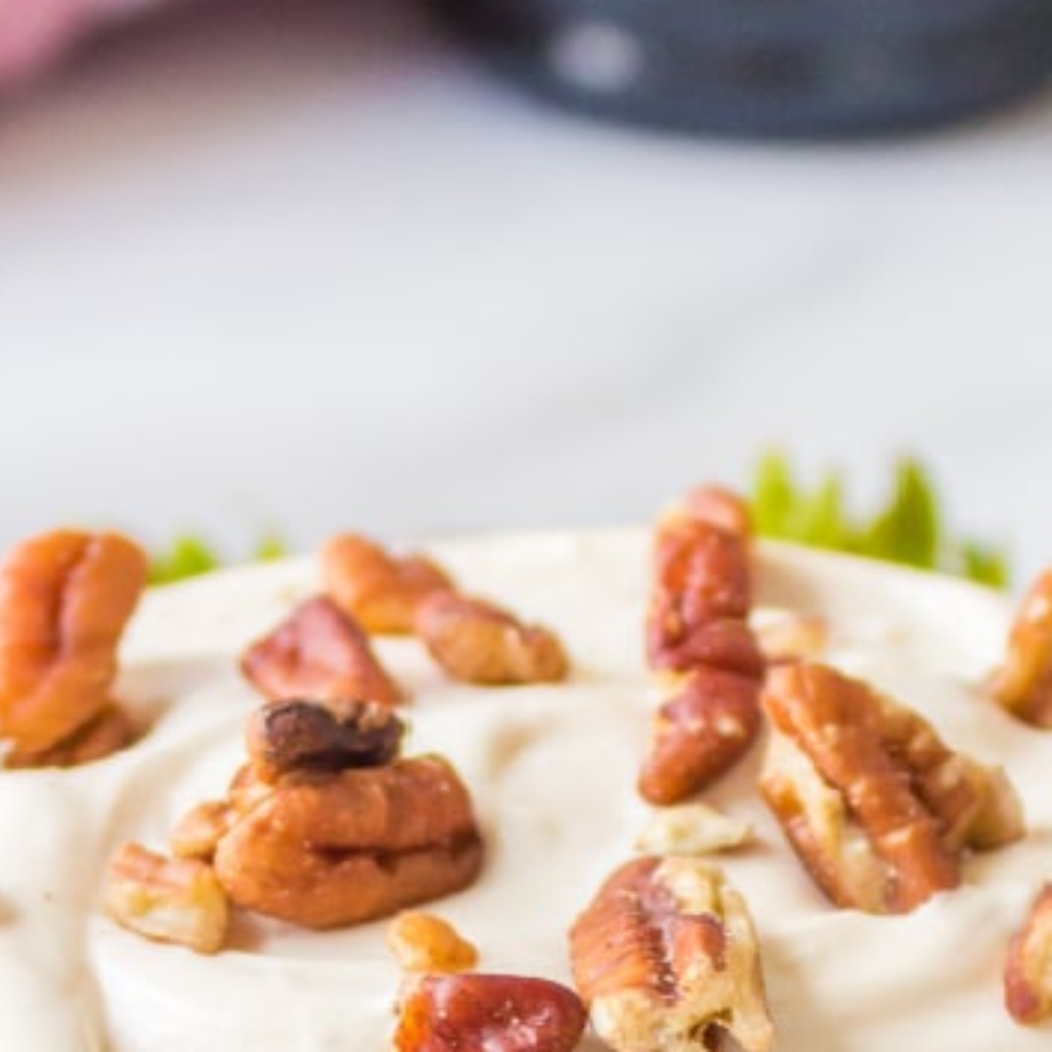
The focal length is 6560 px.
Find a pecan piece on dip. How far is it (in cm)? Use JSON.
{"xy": [874, 791], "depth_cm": 44.5}
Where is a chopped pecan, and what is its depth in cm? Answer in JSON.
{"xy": [350, 841], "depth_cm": 43.9}
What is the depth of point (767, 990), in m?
0.433
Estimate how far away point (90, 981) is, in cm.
43.7
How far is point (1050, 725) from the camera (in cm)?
46.9
